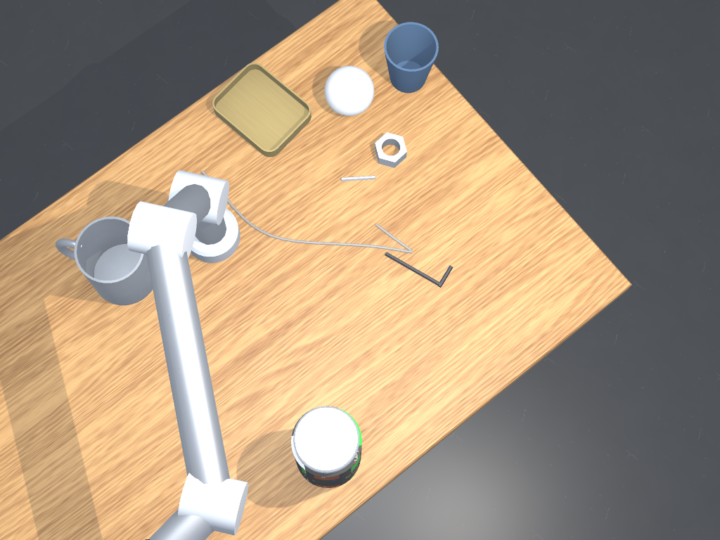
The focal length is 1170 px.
**how wide the nut is in meters? Digits only.**
0.04

**Judging by the image, how wide do you think the jar is in meters? Digits only.**
0.08

**Given the driver bit and the jar, return the one closer to the camera.**
jar

